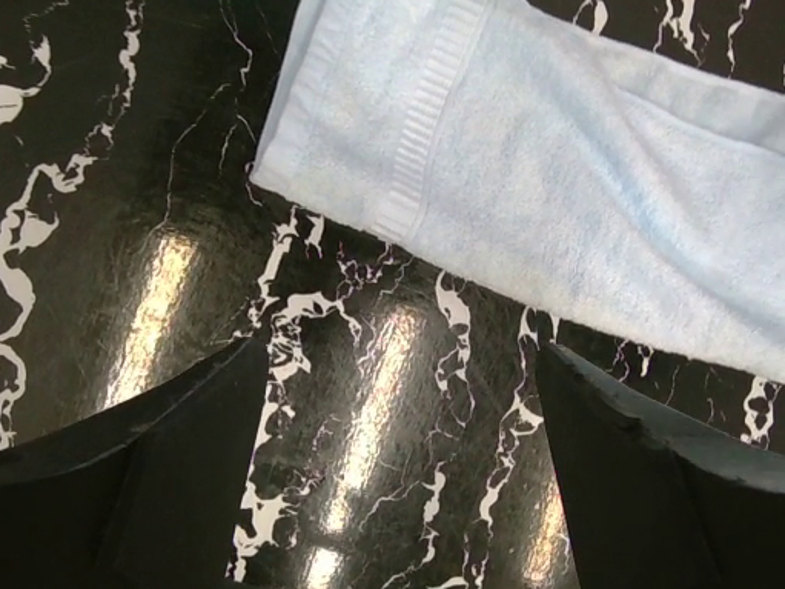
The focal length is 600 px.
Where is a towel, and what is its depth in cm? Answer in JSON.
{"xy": [661, 203], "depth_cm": 34.2}
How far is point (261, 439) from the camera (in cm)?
31.6
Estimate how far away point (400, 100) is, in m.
0.317
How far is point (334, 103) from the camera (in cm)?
29.9
